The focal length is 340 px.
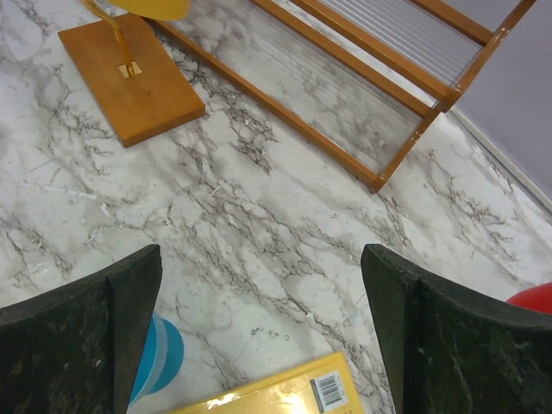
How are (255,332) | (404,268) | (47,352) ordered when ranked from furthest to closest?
(255,332) → (404,268) → (47,352)

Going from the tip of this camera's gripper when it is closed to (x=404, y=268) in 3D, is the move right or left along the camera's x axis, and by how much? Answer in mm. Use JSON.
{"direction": "right", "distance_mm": 48}

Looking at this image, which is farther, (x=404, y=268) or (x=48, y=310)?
(x=404, y=268)

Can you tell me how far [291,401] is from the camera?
1.115 ft

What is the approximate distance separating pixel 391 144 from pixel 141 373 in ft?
1.478

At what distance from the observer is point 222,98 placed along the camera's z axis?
0.501m

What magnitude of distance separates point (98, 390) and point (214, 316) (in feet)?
0.950

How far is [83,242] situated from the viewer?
1.262 ft

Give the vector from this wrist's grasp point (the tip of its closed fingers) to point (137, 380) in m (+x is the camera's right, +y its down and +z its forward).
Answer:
(-0.074, 0.082, 0.046)

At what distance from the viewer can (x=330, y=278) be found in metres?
0.414

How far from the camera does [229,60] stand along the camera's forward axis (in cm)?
53.4

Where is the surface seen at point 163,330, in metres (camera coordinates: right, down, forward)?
(-0.080, 0.085, 0.235)

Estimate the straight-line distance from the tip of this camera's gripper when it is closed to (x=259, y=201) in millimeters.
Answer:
294

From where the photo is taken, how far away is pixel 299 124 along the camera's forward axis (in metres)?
0.470

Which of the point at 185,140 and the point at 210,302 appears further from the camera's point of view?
the point at 185,140

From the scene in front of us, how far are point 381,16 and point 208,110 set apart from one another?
0.272 m

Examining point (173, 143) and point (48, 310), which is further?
point (173, 143)

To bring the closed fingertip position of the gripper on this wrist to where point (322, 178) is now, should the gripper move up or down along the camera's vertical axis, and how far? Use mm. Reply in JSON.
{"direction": "up", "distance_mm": 60}

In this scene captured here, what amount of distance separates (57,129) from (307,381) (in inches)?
17.09

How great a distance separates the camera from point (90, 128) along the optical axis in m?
0.446

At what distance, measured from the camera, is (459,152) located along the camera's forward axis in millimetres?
533

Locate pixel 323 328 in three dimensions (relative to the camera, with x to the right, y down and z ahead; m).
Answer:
(0.053, 0.137, 0.388)

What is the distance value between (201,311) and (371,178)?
0.270 metres

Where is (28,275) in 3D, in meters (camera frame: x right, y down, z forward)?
(-0.268, 0.072, 0.361)

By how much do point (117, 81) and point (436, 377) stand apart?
0.505 m

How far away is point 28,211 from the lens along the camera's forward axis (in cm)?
38.9

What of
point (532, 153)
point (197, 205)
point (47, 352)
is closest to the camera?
point (47, 352)
